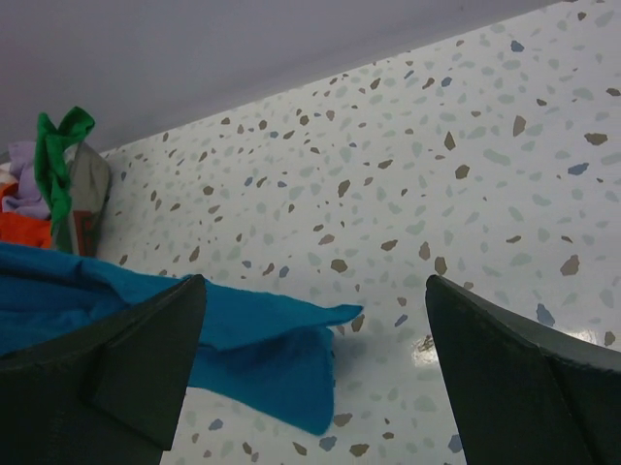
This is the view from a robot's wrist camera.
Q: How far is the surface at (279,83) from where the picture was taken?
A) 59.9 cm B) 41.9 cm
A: A
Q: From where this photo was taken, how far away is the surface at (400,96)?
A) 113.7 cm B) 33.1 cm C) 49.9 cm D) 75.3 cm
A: C
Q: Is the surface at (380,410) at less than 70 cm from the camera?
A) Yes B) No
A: A
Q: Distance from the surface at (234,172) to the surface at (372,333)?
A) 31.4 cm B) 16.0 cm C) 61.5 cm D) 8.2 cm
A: A
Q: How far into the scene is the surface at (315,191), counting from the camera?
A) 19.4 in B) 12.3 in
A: A
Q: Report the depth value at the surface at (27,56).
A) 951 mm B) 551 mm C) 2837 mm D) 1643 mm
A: B
